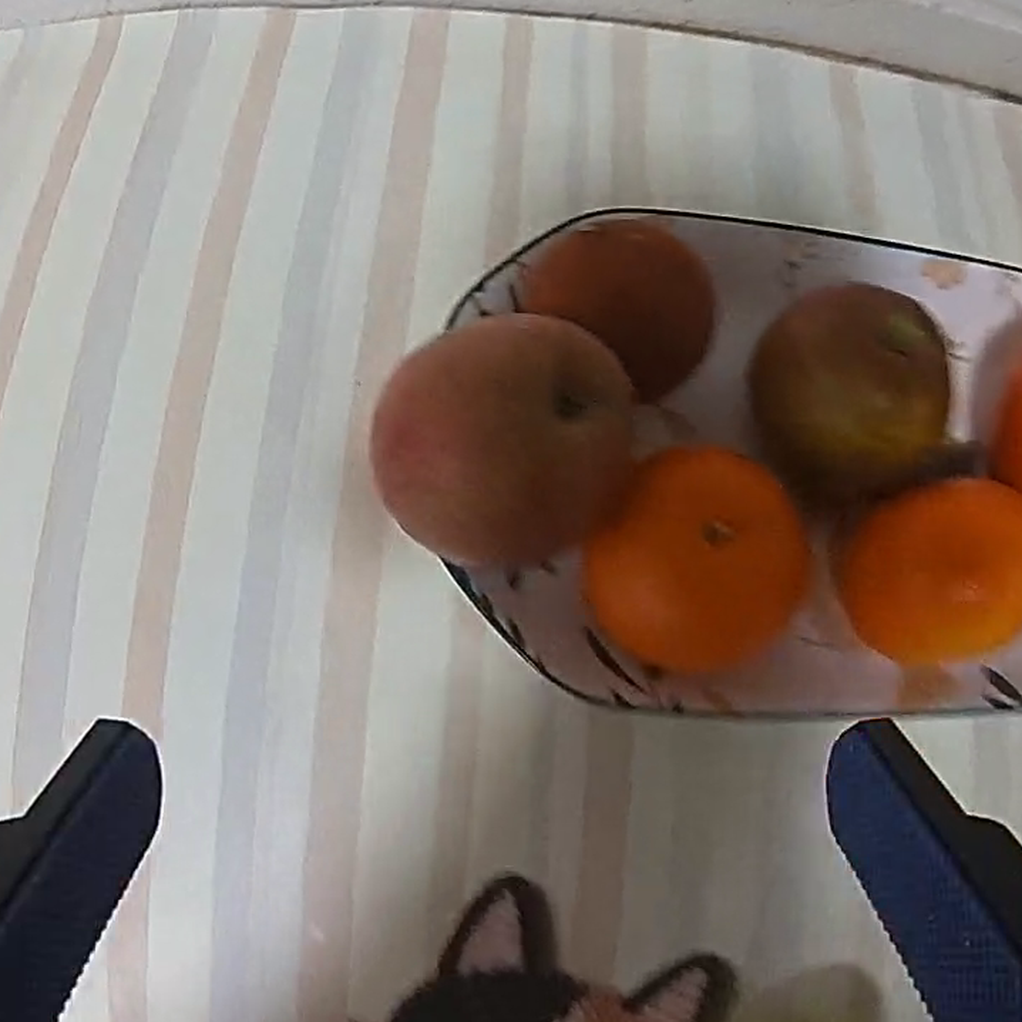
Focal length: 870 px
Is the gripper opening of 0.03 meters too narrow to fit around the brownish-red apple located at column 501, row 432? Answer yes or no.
Yes.
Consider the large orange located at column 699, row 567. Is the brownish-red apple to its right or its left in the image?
left
